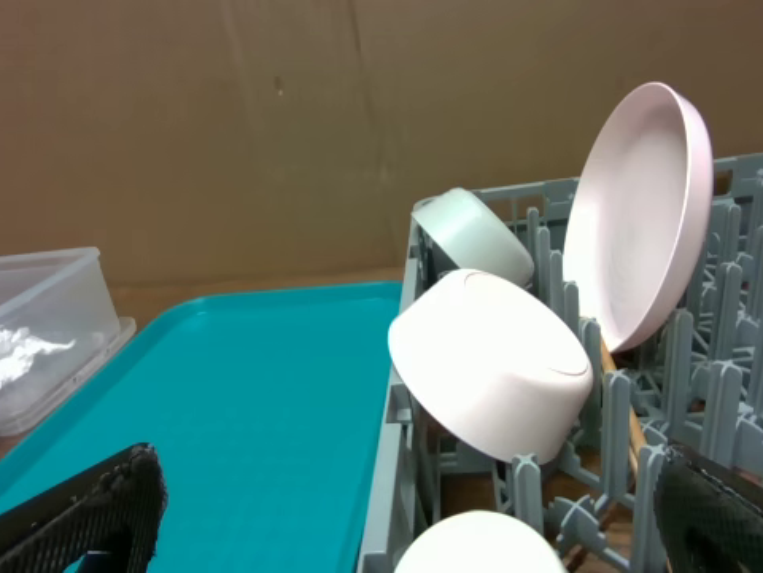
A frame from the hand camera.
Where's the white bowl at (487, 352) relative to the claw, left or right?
right

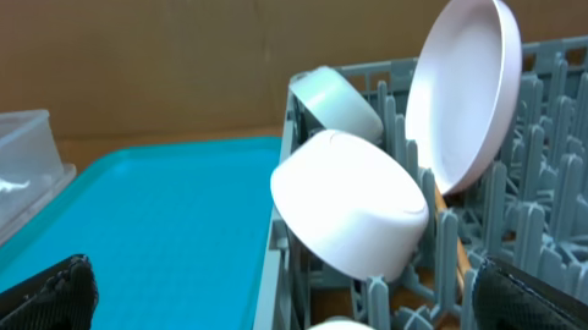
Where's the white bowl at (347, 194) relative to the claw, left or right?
right

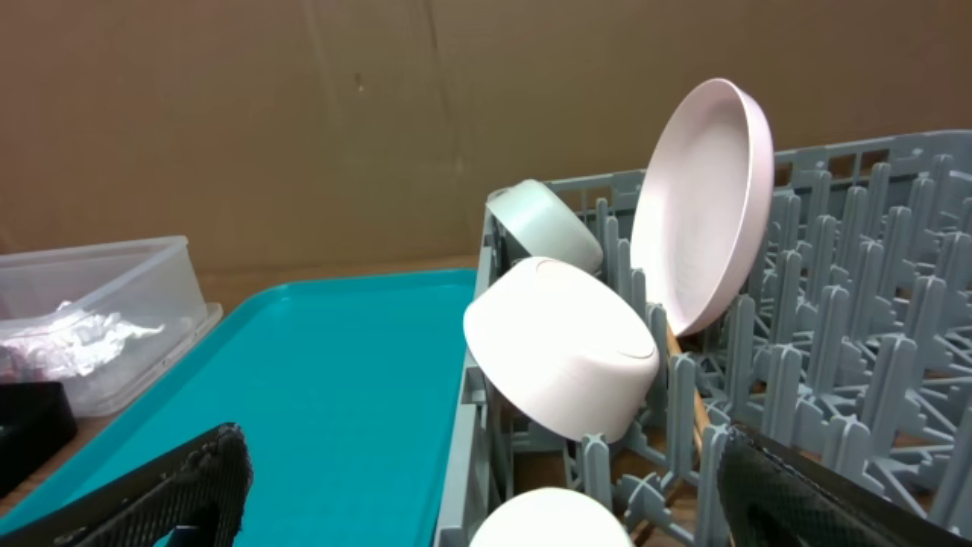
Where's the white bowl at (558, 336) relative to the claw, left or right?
right

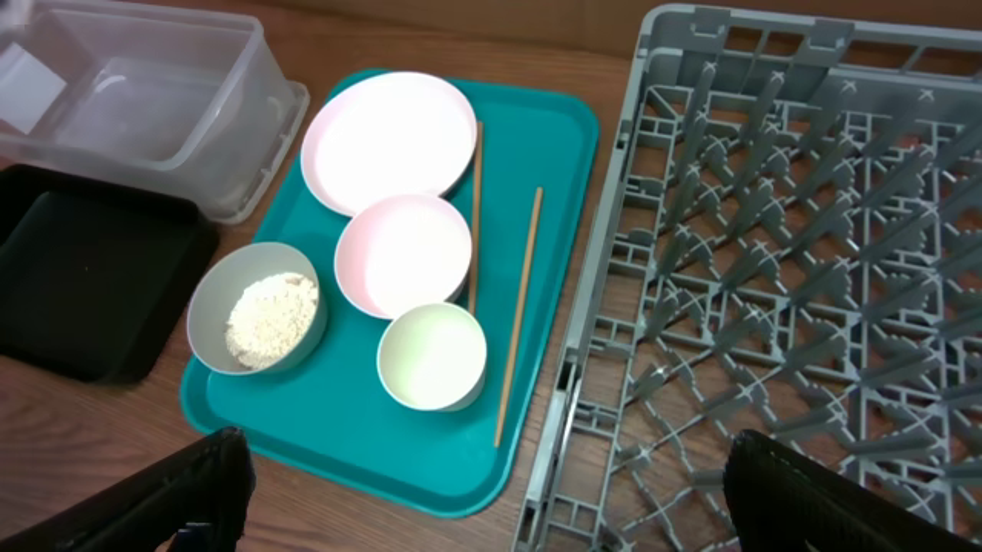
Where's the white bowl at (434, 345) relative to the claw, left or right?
left

